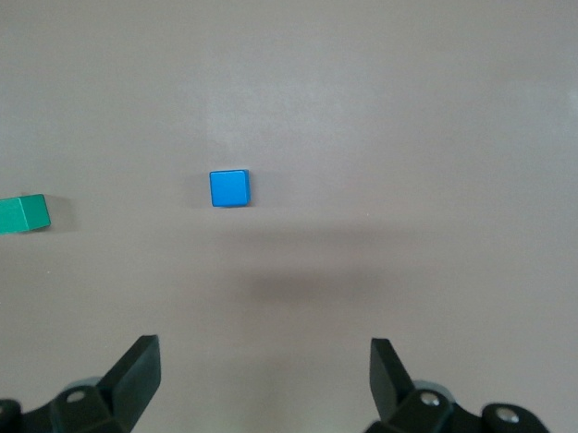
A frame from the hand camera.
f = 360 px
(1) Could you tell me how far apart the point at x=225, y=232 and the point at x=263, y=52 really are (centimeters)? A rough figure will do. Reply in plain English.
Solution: The distance separating the point at x=225, y=232 and the point at x=263, y=52 is roughly 28 cm.
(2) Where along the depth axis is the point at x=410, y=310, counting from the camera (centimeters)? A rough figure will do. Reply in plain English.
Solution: From the viewpoint of this photo, the point at x=410, y=310 is 58 cm away.
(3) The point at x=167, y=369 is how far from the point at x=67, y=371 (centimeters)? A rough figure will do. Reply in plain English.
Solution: The point at x=167, y=369 lies at a distance from the point at x=67, y=371 of about 17 cm.
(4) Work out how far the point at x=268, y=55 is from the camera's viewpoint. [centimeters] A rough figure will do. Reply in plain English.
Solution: The point at x=268, y=55 is at a depth of 52 cm.
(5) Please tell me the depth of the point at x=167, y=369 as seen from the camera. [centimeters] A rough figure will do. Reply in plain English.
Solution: The z-distance from the camera to the point at x=167, y=369 is 60 cm.
